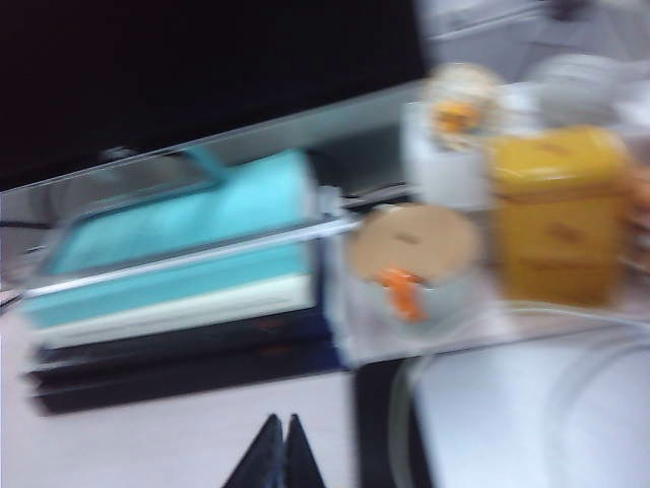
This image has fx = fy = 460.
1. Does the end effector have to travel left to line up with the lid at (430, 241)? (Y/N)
N
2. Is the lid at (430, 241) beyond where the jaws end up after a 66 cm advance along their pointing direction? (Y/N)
N
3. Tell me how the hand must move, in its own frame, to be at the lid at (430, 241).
right 8.5 cm, down 11.6 cm, forward 26.4 cm
